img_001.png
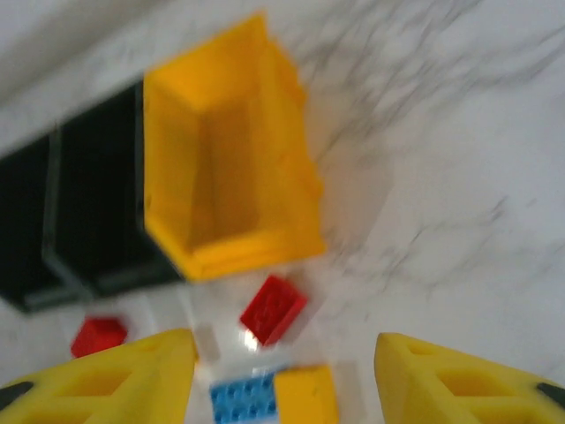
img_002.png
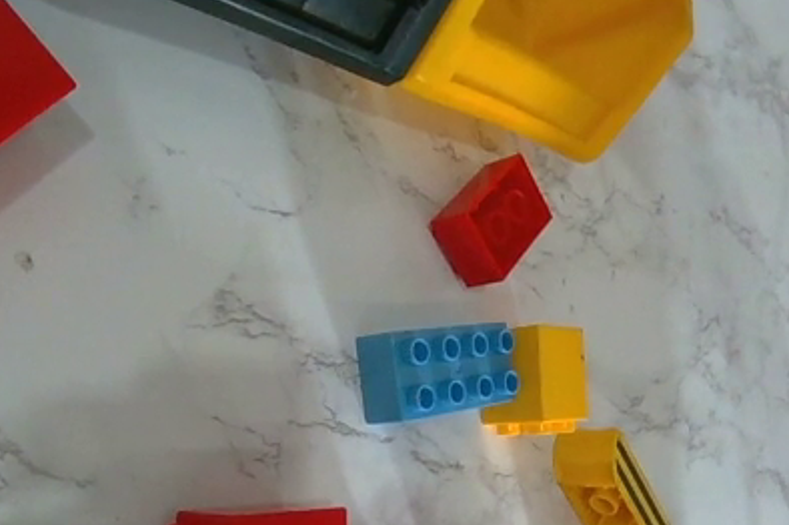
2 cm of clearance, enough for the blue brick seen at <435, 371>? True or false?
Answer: false
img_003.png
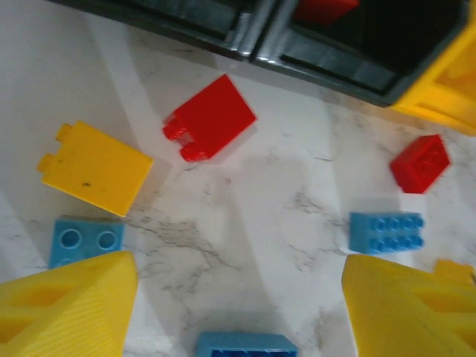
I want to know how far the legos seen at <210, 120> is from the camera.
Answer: 15.6 cm
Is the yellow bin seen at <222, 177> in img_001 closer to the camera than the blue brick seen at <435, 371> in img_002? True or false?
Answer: false
